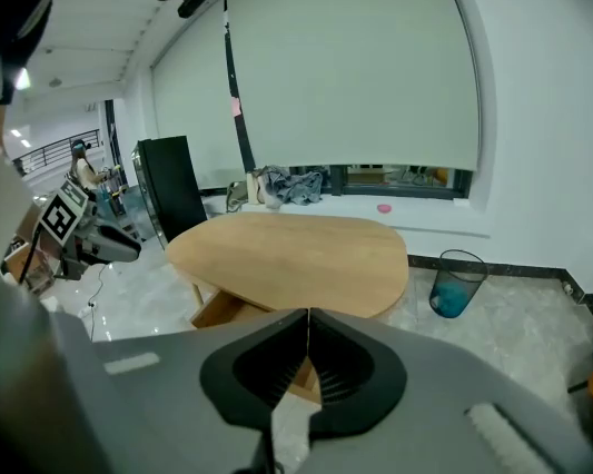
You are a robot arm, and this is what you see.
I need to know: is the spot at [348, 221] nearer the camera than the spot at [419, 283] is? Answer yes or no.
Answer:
yes
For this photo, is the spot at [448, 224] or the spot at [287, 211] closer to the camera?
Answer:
spot at [448, 224]
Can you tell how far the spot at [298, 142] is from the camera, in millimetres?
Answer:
1114
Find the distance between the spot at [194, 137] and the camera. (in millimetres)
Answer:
1546
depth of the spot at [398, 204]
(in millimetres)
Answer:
909
